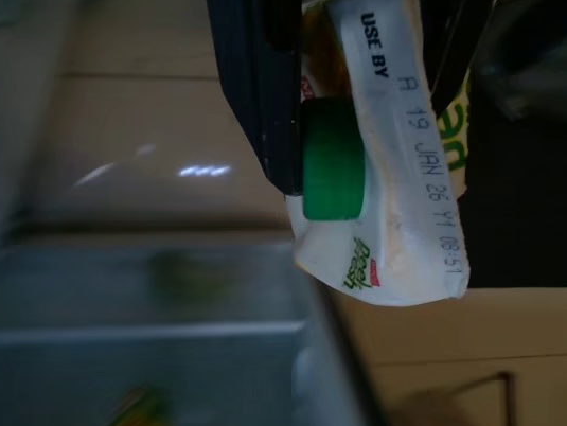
Measured from the camera, the green cap at [332, 162] is 3.1 inches away.
Straight-line distance, the surface at [311, 242] to the green cap at [332, 162]: 1.6 inches.
The range from the camera to the surface at [311, 242] is 4.5 inches.
The camera sees the surface at [263, 129] at a depth of 2.9 inches.
A straight line from the surface at [386, 59] to the surface at [243, 58] would be 0.9 inches long.
The vector from the surface at [280, 55] to the surface at [407, 134] has a length of 0.9 inches.
Along the camera's viewing axis, the surface at [280, 55] is 2.6 inches out.
The surface at [407, 134] has a depth from the camera of 2.7 inches.
